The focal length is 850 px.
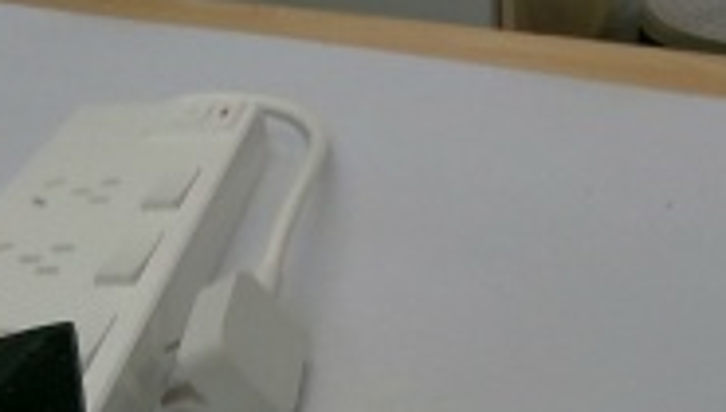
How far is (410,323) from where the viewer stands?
0.906 feet

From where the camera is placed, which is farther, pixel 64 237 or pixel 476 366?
pixel 64 237

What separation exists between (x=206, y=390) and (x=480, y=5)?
143.9 centimetres

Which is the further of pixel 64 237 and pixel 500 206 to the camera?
pixel 500 206

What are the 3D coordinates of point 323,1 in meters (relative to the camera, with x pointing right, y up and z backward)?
(-0.075, 0.397, -1.738)

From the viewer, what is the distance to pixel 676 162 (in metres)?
0.344

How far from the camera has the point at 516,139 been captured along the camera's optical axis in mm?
374

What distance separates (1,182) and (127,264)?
0.148 metres

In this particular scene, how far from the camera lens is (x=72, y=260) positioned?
0.937ft

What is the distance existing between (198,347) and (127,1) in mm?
502

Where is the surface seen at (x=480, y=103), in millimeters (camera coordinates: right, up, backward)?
(56, 47, -408)

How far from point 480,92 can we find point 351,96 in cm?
6.4

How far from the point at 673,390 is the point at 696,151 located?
0.145m

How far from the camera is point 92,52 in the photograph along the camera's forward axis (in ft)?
1.714

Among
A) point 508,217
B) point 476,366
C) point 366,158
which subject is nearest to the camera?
point 476,366

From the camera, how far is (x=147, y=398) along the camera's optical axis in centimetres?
24.8

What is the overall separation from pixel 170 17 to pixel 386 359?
0.429 metres

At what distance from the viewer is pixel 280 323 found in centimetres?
25.3

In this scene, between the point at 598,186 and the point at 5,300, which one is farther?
the point at 598,186

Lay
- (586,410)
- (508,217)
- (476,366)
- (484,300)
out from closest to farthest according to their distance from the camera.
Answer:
(586,410), (476,366), (484,300), (508,217)

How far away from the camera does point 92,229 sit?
0.300m

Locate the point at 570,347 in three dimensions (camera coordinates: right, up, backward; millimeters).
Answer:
(64, -44, -257)

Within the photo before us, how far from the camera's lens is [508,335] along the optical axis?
0.265m
